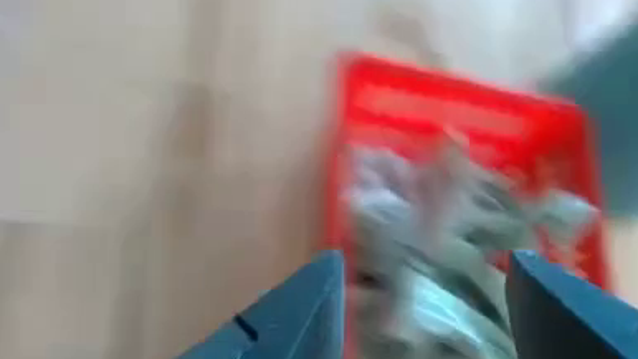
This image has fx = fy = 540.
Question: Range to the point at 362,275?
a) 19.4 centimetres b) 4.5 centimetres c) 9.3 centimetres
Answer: a)

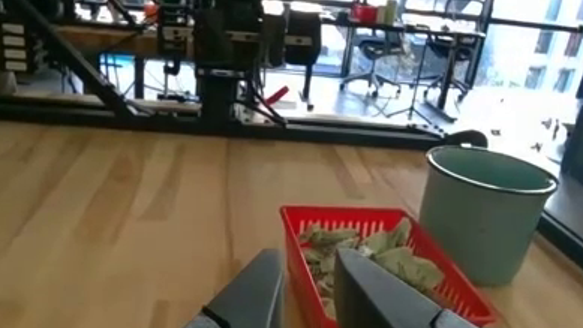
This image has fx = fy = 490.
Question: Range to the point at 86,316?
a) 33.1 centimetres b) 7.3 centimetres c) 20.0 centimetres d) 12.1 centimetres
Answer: a)

